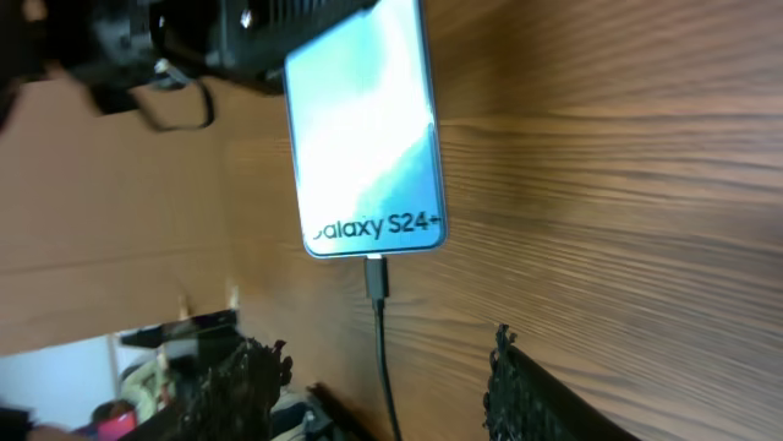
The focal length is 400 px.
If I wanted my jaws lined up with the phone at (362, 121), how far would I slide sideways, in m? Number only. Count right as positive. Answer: -0.012
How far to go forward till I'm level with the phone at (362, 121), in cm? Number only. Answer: 11.5
